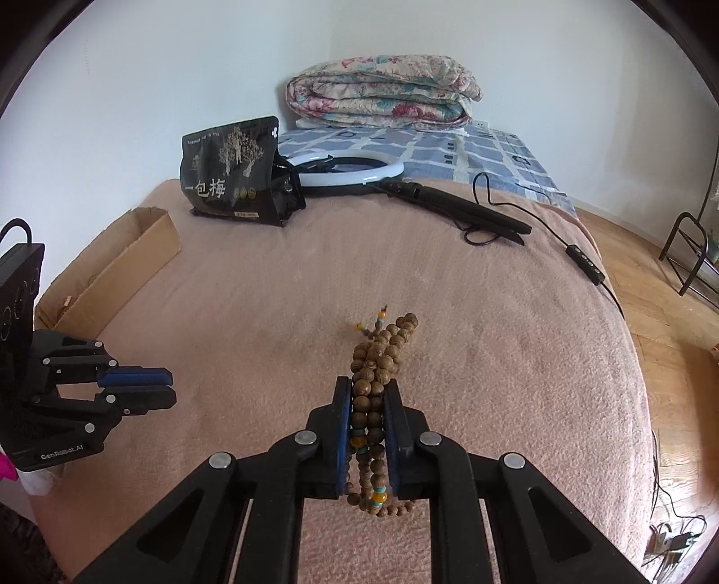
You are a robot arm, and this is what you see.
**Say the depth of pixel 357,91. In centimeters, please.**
Approximately 80cm

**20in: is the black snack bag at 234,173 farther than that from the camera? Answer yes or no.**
No

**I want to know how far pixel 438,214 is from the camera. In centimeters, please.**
Approximately 36cm

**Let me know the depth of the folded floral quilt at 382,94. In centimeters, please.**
Approximately 79cm

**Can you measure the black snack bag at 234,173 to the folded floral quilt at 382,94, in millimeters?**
Approximately 799mm

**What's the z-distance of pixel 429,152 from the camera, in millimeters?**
Approximately 630mm

